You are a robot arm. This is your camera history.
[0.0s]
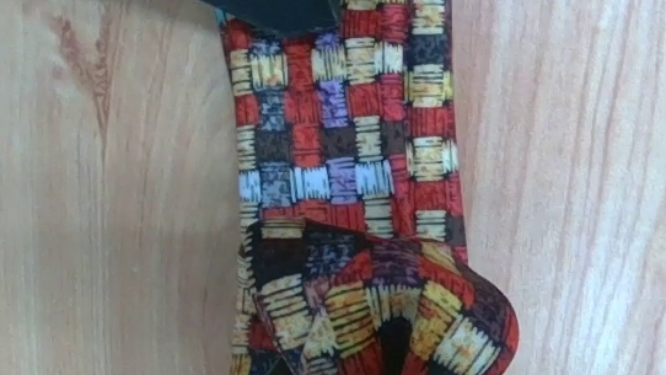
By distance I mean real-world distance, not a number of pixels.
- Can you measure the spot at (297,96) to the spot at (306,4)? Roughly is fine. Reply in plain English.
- As the crow flies, the spot at (297,96) to the spot at (306,4) is 0.02 metres.
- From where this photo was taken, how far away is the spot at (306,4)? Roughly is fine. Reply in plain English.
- The depth of the spot at (306,4) is 0.15 metres.
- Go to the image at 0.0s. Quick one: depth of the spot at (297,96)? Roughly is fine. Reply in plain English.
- The spot at (297,96) sits 0.16 metres from the camera.
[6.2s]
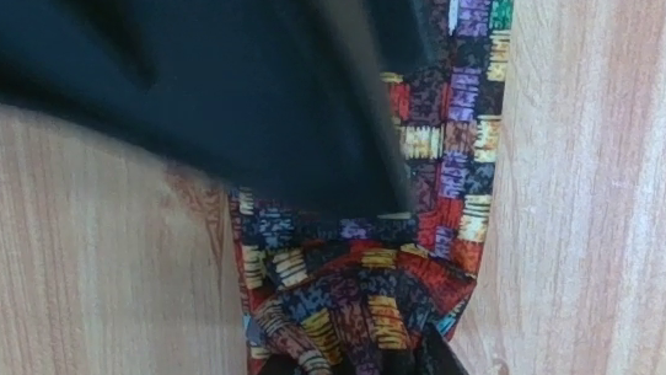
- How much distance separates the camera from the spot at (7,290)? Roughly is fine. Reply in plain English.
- The spot at (7,290) appears at a camera distance of 0.16 metres.
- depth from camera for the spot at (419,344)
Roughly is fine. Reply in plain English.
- The distance from the camera to the spot at (419,344) comes out to 0.12 metres.
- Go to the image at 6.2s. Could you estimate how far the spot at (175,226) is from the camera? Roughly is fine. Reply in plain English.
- The distance from the camera to the spot at (175,226) is 0.15 metres.
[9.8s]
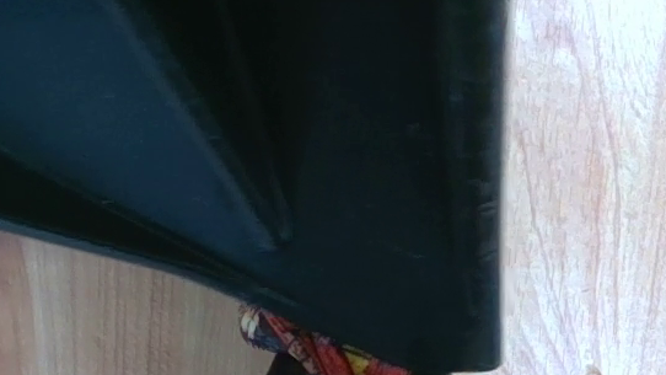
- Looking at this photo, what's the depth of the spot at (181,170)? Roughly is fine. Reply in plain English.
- The distance between the lens and the spot at (181,170) is 0.08 metres.
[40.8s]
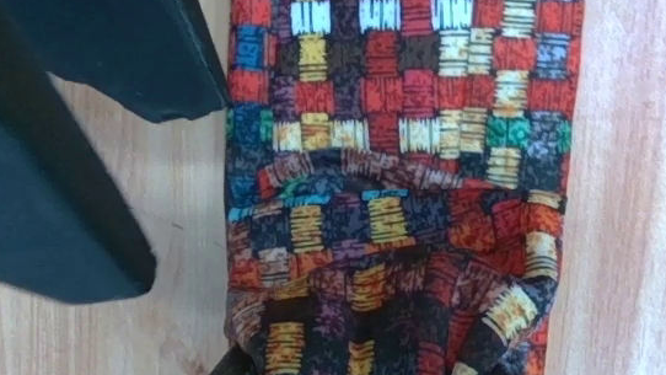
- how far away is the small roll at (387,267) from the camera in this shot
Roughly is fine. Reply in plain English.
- The camera is separated from the small roll at (387,267) by 0.14 metres.
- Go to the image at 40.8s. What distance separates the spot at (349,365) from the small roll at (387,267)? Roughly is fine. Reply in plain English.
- Taking depth into account, the spot at (349,365) and the small roll at (387,267) are 0.02 metres apart.
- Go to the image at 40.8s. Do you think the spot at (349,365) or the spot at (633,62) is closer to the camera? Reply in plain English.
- Looking at the spot at (349,365) and the spot at (633,62), the camera sits closer to the spot at (349,365).
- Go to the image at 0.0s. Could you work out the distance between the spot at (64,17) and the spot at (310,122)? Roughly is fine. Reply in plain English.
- As the crow flies, the spot at (64,17) to the spot at (310,122) is 0.05 metres.
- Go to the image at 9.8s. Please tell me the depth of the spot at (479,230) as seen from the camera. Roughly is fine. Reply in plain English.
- The distance from the camera to the spot at (479,230) is 0.07 metres.
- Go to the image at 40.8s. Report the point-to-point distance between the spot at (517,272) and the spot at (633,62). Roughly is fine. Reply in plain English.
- The spot at (517,272) and the spot at (633,62) are 0.05 metres apart.
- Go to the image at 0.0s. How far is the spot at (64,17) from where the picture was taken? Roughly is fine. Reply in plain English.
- The camera is separated from the spot at (64,17) by 0.16 metres.
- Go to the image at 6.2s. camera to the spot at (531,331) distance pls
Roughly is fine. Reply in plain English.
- The photo places the spot at (531,331) at a depth of 0.15 metres.
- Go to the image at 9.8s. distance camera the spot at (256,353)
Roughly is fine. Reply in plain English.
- From the lens, the spot at (256,353) is about 0.16 metres away.
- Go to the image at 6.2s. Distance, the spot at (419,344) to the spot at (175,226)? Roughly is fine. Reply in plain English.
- Between the spot at (419,344) and the spot at (175,226), the distance is 0.05 metres.
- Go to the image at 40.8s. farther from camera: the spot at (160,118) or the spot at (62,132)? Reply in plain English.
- Of the spot at (160,118) and the spot at (62,132), the more remote from the camera is the spot at (160,118).
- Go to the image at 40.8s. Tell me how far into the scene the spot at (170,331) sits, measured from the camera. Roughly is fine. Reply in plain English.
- The spot at (170,331) appears at a camera distance of 0.17 metres.
